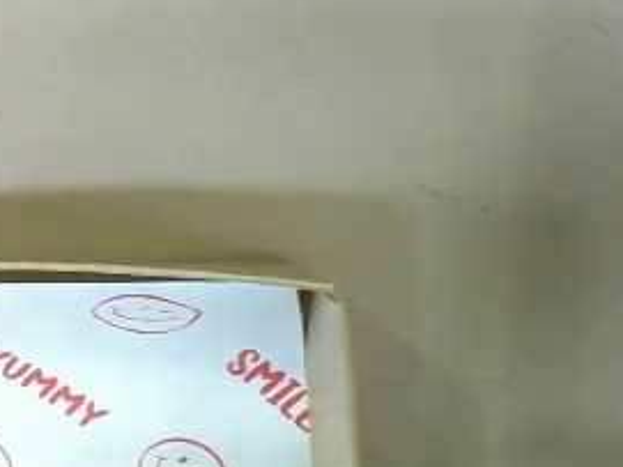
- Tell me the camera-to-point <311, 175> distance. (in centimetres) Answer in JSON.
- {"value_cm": 13.7}
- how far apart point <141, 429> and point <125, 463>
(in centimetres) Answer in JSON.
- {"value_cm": 1.0}
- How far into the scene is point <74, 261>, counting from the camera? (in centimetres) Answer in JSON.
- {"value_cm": 14.7}
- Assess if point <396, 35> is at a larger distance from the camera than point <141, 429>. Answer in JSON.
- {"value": false}
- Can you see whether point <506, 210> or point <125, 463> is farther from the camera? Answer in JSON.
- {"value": "point <125, 463>"}
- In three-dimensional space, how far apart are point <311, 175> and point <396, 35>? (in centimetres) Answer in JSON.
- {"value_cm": 2.7}
